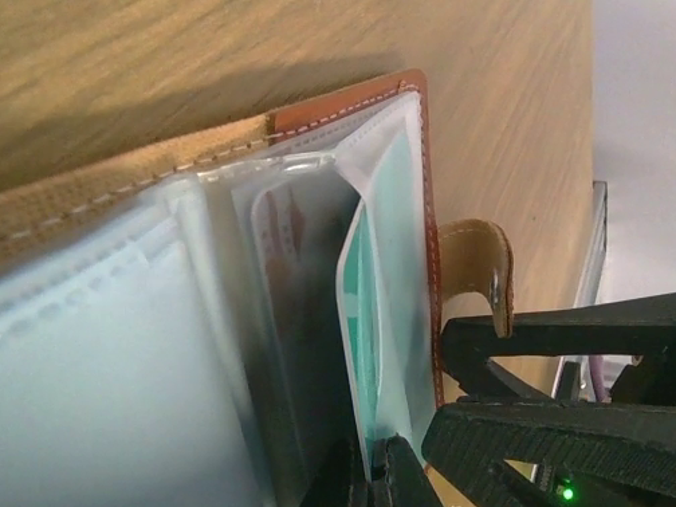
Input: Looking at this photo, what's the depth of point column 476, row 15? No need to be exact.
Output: Somewhere near 16 centimetres.
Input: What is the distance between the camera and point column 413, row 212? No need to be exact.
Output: Point column 413, row 212 sits about 11 centimetres away.
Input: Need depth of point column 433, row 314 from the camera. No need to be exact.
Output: About 13 centimetres from the camera.
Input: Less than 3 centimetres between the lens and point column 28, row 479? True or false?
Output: False.
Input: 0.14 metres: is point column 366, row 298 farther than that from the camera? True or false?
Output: False.
